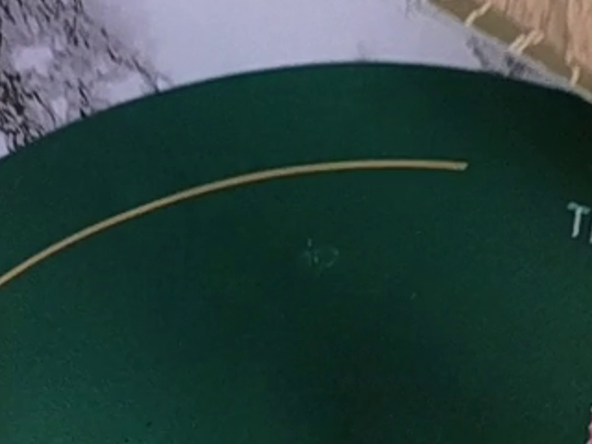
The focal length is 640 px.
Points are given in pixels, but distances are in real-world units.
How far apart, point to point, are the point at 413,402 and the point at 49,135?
0.134 m
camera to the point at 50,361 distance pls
0.164 m
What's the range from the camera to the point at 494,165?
0.192 m
